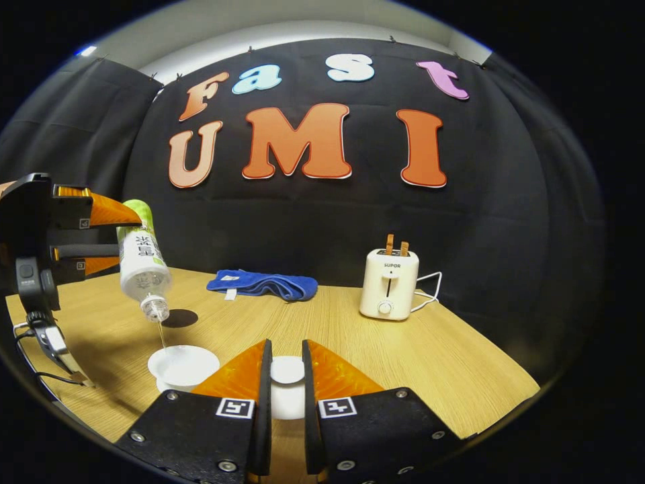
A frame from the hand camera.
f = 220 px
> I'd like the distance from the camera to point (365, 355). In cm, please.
30.5cm.
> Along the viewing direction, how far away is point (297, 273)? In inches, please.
27.0in.
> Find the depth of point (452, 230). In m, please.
0.561m.
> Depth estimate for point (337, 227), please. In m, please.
0.637m.
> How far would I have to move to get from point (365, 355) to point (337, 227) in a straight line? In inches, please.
16.6in.
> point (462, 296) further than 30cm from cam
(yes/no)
Yes.
